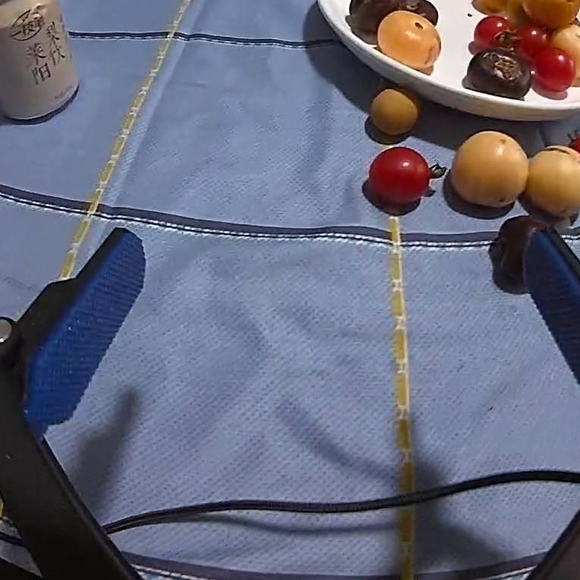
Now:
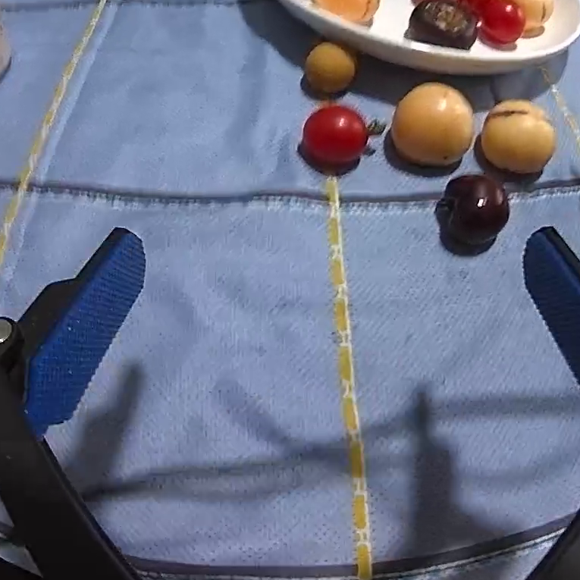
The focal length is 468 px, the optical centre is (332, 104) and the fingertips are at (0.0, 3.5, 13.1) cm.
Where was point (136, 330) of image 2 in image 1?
[202, 352]
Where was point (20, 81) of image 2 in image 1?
[88, 108]
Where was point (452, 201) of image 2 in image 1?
[504, 242]
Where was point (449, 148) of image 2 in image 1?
[504, 191]
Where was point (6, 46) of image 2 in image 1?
[74, 73]
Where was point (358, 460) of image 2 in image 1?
[409, 478]
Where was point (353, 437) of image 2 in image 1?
[405, 456]
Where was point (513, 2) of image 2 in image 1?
[565, 52]
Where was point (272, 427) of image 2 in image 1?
[330, 445]
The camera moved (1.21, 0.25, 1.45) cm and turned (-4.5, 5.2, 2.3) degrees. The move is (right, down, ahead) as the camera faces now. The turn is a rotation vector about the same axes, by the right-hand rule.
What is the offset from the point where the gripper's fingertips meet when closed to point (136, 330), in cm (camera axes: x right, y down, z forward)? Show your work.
Match in image 1: (202, 352)
Lens distortion: too large to triangulate
Estimated depth ≈ 15.5 cm
Right of the camera ≈ -7.7 cm
Down from the camera ≈ 8.8 cm
Offset = (right, down, depth) - fingertips = (-7.7, 8.8, 15.5) - (0.0, 3.5, 13.1) = (-7.7, 5.3, 2.4) cm
Between the fingers? no
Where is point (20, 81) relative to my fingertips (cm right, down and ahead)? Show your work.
Match in image 1: (88, 108)
Lens distortion: too large to triangulate
Estimated depth ≈ 24.4 cm
Right of the camera ≈ -19.5 cm
Down from the camera ≈ -1.4 cm
Offset = (right, down, depth) - fingertips = (-19.5, -1.4, 24.4) - (0.0, 3.5, 13.1) = (-19.5, -4.9, 11.3) cm
Between the fingers? no
